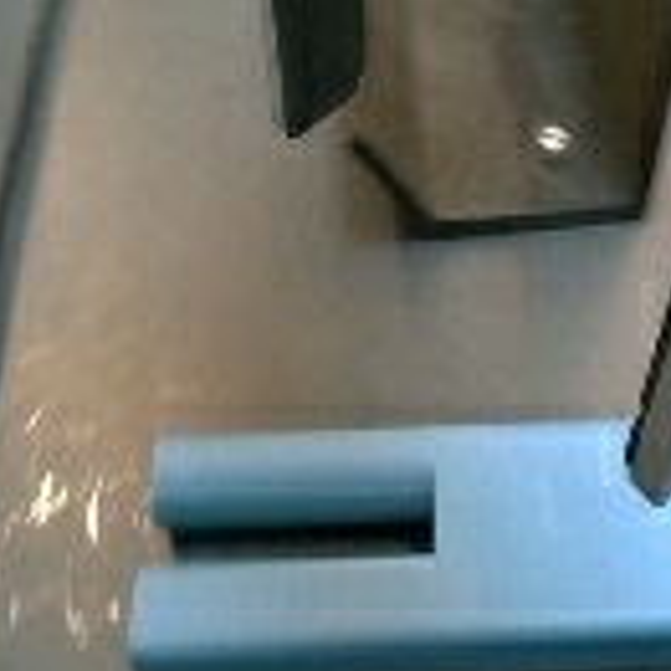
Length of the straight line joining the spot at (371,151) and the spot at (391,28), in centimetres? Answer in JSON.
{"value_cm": 8}
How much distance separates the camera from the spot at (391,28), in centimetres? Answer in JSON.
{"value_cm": 32}
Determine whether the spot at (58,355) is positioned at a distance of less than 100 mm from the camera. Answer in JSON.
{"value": false}
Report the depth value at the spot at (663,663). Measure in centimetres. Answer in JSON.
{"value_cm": 19}
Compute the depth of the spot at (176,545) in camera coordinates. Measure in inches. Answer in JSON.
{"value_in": 9}
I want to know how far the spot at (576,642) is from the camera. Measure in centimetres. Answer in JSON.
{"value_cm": 19}
